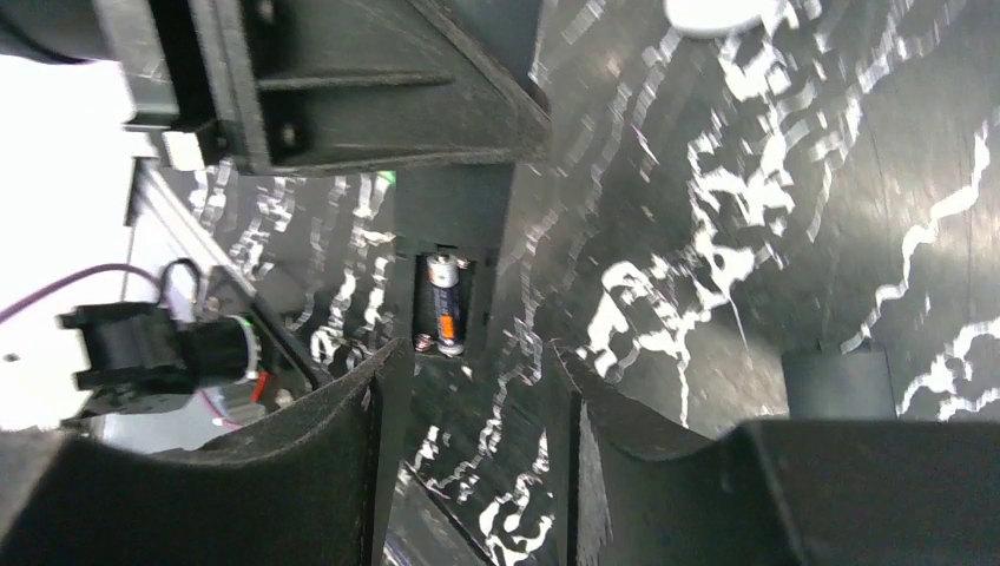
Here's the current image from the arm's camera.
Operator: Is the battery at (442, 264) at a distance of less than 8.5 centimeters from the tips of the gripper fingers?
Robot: Yes.
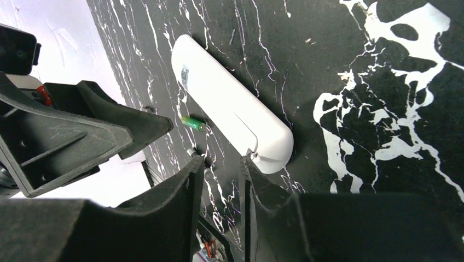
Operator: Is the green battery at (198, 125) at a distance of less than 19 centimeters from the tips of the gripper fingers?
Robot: Yes.
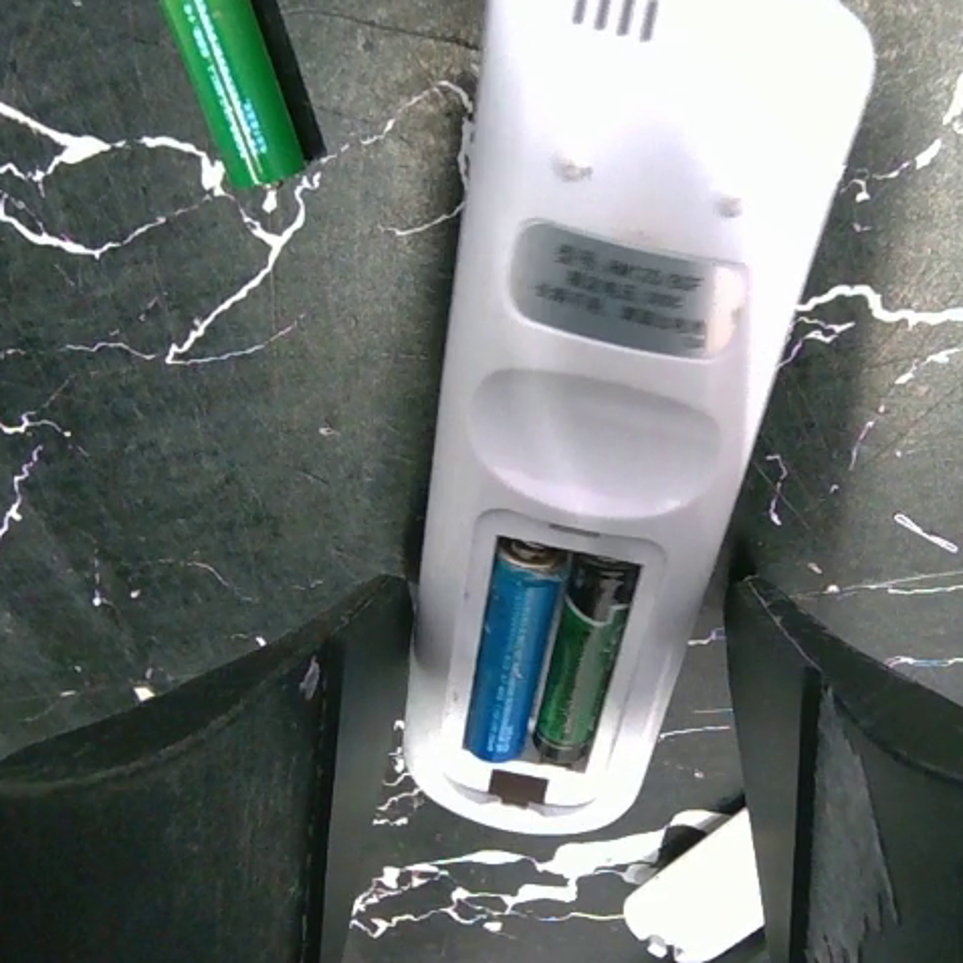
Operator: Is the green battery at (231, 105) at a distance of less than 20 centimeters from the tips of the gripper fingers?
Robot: Yes.
